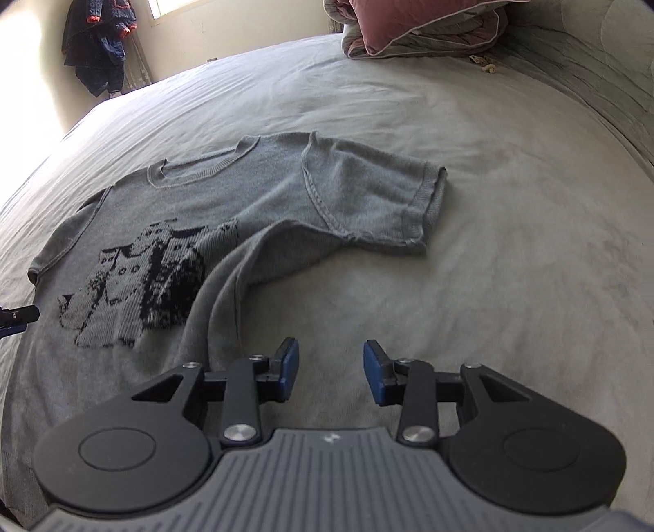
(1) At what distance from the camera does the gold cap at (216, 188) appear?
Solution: No gold cap in this image
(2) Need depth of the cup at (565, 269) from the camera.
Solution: Not in the image
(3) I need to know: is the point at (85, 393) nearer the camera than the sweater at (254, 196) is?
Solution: Yep
